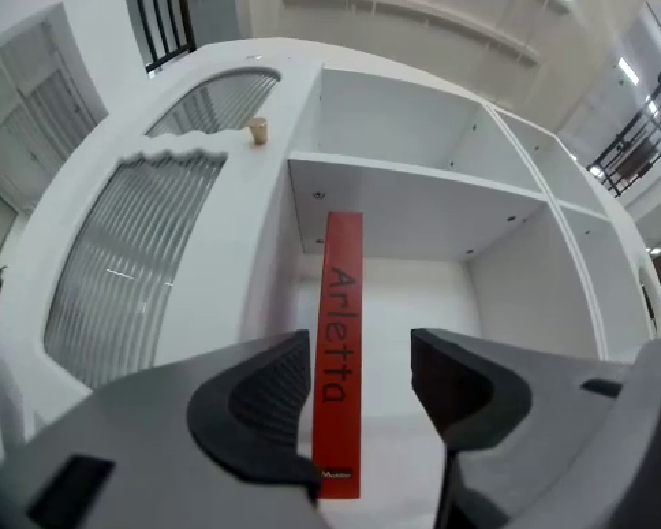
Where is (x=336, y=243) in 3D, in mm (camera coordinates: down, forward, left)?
(-19, 192, -6)

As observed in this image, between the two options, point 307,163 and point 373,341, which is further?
point 373,341

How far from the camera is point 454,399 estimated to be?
2.38 inches

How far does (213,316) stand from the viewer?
5.23 inches

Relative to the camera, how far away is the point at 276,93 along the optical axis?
0.783ft

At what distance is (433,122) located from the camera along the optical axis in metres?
0.395

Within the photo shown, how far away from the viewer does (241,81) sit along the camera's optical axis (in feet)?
0.900

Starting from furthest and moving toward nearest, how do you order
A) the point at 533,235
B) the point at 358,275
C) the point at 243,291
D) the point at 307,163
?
the point at 533,235, the point at 307,163, the point at 358,275, the point at 243,291

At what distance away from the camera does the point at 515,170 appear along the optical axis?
0.856ft

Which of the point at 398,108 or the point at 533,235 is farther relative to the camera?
the point at 398,108

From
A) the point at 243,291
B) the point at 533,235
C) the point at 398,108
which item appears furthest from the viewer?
the point at 398,108

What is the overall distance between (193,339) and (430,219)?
314 millimetres

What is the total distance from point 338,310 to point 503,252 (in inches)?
14.03

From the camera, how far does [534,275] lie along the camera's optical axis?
0.239 m

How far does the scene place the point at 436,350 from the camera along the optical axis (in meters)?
0.070

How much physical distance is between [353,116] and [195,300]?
1.636 ft

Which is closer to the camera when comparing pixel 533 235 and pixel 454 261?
pixel 533 235

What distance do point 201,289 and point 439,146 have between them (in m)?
0.605

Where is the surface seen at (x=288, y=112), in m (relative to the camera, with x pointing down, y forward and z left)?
(-0.189, 0.220, 0.059)

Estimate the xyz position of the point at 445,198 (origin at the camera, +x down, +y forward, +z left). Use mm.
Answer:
(-86, 238, -154)

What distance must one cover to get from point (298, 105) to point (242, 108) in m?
0.080

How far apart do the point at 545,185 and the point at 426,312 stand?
33.1cm

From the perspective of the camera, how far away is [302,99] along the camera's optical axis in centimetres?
23.5
